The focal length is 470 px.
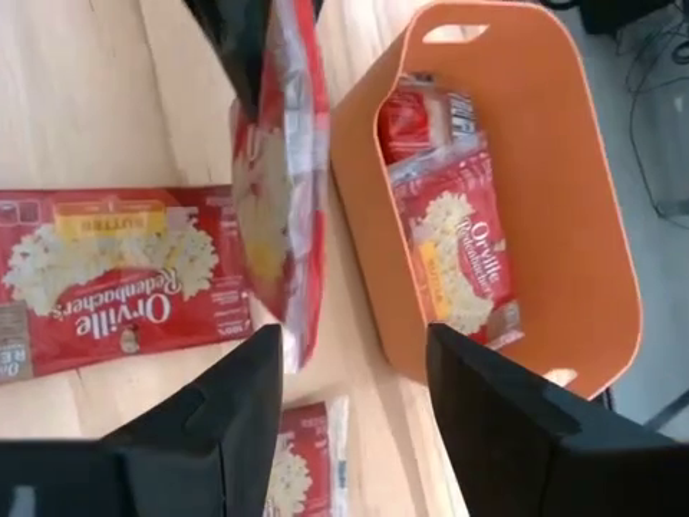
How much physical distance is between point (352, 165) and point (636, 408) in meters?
2.47

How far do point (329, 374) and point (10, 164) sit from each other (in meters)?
0.25

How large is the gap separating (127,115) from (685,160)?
325.7cm

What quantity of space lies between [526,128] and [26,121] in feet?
1.22

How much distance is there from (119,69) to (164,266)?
13.2 centimetres

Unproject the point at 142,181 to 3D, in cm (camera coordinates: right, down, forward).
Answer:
(-13.1, -5.0, 29.3)

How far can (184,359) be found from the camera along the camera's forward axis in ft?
0.97

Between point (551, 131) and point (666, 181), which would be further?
point (666, 181)

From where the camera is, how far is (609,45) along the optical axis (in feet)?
8.41

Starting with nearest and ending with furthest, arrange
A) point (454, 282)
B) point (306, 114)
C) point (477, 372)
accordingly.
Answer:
point (477, 372)
point (306, 114)
point (454, 282)

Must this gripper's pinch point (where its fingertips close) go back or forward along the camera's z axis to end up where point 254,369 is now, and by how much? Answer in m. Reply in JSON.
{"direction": "back", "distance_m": 0.031}

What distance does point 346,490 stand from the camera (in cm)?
33.5

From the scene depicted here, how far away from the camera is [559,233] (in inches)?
16.13

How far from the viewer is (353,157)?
336 millimetres

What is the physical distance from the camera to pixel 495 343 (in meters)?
0.40

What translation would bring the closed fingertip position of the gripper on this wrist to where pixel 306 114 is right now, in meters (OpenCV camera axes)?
(-0.015, -0.060, 0.024)

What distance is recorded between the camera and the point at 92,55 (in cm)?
28.4

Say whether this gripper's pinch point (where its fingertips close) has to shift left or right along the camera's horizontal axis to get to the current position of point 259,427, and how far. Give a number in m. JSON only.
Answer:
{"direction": "left", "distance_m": 0.018}

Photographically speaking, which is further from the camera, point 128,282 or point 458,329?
point 458,329

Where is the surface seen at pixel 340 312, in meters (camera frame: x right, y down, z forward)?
(-0.004, 0.042, 0.366)

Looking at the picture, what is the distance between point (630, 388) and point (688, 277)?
0.89 m

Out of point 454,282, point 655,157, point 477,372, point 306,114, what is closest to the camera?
point 477,372

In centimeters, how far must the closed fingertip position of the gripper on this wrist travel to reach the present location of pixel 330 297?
25.4

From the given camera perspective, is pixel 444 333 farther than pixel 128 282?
No

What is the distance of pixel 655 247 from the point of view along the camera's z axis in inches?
99.78

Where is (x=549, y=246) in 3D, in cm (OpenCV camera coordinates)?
(17.8, -1.1, 41.8)

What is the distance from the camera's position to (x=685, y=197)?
275.4 centimetres
